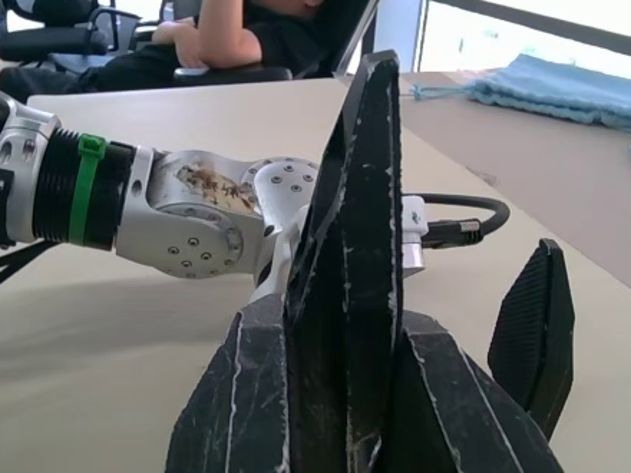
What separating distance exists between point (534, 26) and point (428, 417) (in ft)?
3.839

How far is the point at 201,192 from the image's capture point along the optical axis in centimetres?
28.4

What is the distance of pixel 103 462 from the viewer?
0.239 metres

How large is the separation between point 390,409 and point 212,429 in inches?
1.04

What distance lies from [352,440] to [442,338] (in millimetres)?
19

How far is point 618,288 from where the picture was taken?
0.366m

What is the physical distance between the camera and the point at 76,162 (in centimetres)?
26.5

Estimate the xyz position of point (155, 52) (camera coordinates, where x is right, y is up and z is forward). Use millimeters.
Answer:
(-368, 423, 1296)

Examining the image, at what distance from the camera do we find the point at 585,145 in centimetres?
60.5

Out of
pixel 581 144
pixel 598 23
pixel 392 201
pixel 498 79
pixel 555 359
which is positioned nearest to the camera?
pixel 392 201

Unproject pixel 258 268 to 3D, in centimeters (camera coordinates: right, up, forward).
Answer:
(-2.9, -1.7, 29.3)

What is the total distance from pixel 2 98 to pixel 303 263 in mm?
257

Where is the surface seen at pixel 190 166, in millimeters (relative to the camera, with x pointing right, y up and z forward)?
(-65, 36, 291)

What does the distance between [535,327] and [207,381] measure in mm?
101

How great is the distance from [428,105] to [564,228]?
1.032 ft

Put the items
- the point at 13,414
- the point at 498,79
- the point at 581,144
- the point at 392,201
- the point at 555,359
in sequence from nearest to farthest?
the point at 392,201
the point at 555,359
the point at 13,414
the point at 581,144
the point at 498,79

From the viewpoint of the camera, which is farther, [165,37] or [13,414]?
[165,37]

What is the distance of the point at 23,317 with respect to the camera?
0.322 metres

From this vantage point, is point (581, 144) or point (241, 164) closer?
point (241, 164)

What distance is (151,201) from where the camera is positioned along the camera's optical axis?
0.906ft

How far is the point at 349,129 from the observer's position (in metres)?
0.075

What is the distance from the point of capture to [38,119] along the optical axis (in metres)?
0.267

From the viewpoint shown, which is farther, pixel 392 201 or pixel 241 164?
pixel 241 164
